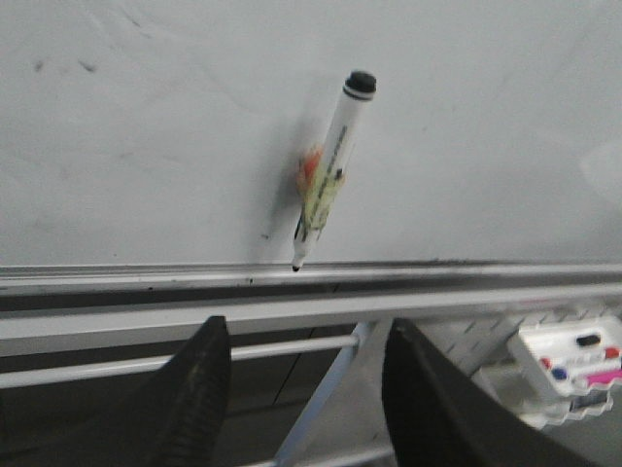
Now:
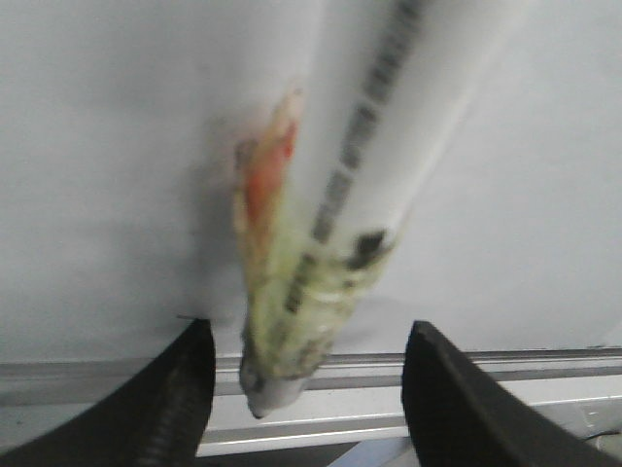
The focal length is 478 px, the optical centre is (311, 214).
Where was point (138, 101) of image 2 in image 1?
[274, 148]
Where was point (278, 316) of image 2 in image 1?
[315, 201]
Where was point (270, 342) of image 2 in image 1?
[311, 213]
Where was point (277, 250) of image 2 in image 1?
[316, 179]
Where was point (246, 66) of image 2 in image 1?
[302, 137]
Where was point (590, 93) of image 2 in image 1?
[388, 139]
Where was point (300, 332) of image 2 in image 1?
[321, 205]
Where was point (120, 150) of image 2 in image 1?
[265, 162]
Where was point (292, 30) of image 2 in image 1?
[313, 128]
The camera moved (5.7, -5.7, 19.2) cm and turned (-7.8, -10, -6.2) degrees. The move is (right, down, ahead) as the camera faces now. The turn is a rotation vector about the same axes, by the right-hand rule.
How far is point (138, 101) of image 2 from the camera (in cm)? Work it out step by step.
In image 1: (274, 148)
Lens distortion: small
Without the rotation = (274, 148) rotated by (7.8, 10, 6.2) degrees = (369, 80)
Disparity in x = 369 - 138 = 231 px
Pixels from centre = 369 - 311 = 58 px
Depth = (focal length · move right - pixels from centre · move ahead) / disparity = (478 · 5.7 - 58 · 19.2) / 231 = (2724.6 - 1113.6) / 231 = 1611 / 231 = 7.0 cm
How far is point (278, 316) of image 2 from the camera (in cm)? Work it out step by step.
In image 1: (315, 201)
Lens distortion: small
Without the rotation = (315, 201) rotated by (7.8, 10, 6.2) degrees = (405, 140)
Disparity in y = 140 - 316 = -176 px
Pixels from centre = 140 - 214 = -74 px
Depth = (focal length · move down - pixels from centre · move ahead) / disparity = (478 · (-5.7) - (-74) · 19.2) / (-176) = (-2724.6 - (-1420.8)) / (-176) = -1303.8 / (-176) = 7.4 cm
